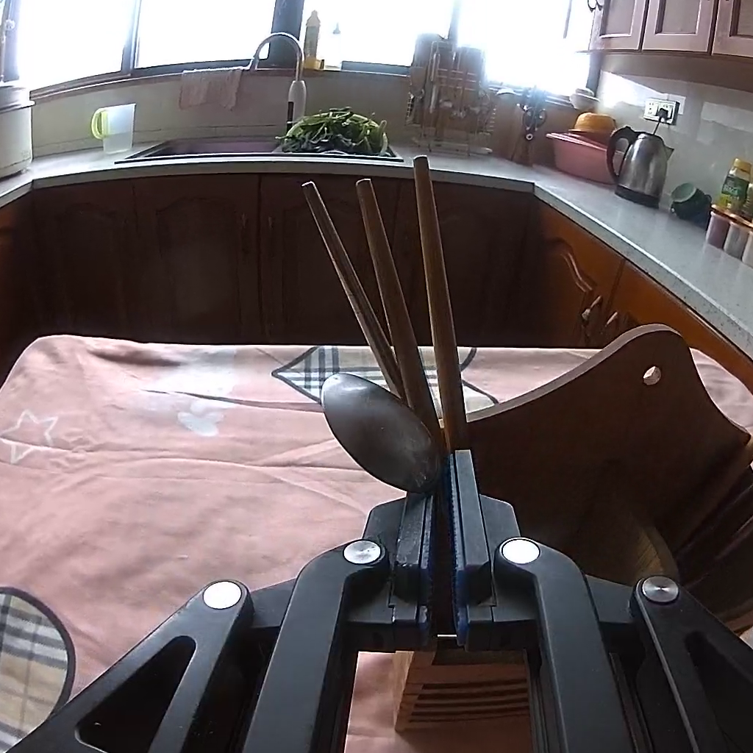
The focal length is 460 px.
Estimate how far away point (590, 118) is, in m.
1.447
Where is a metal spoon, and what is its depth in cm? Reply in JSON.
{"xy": [377, 429], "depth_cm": 10.1}
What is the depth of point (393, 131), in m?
1.486
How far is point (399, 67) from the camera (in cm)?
150.7
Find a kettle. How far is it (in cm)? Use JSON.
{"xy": [639, 179], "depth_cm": 121.5}
